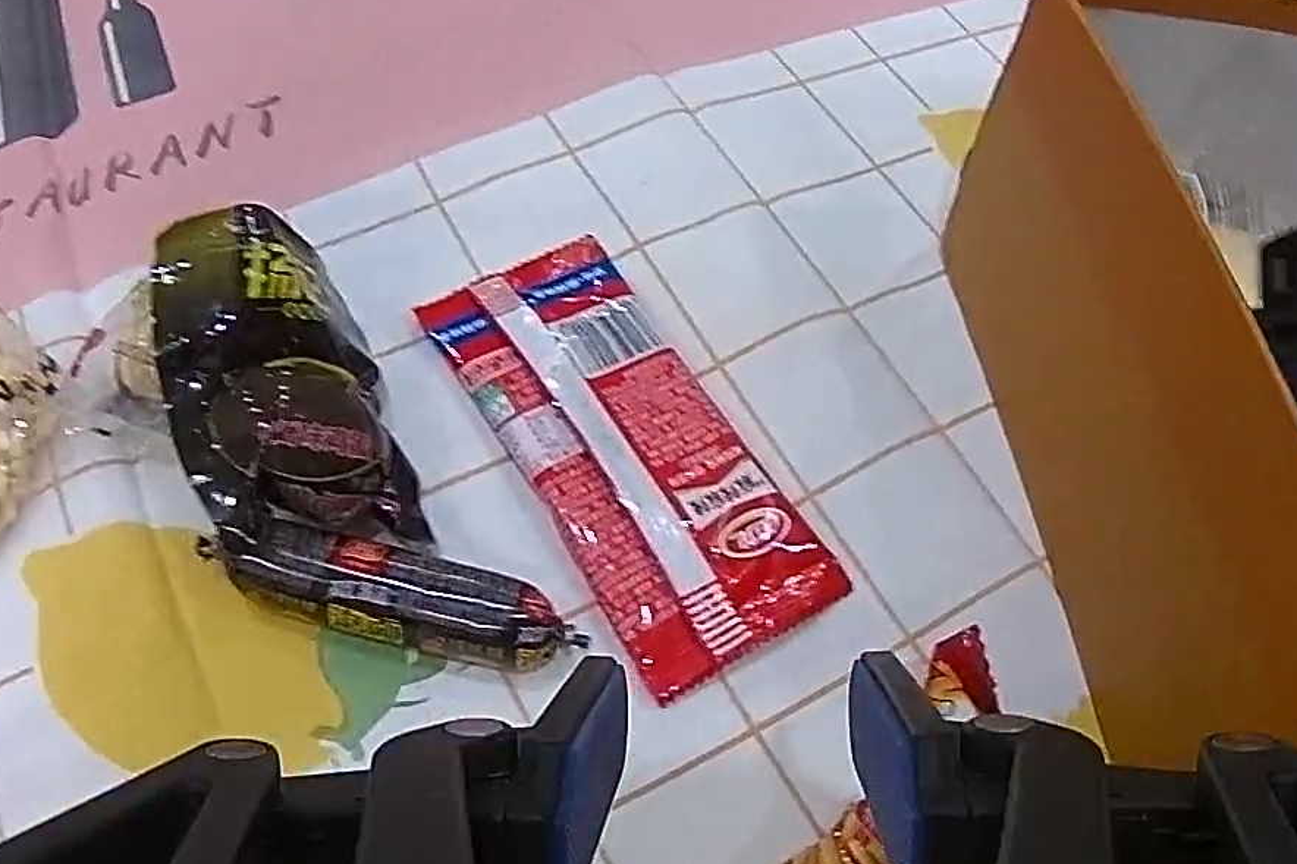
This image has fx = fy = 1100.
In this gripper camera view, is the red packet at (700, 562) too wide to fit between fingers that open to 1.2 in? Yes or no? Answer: Yes
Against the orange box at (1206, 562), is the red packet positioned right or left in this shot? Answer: Left
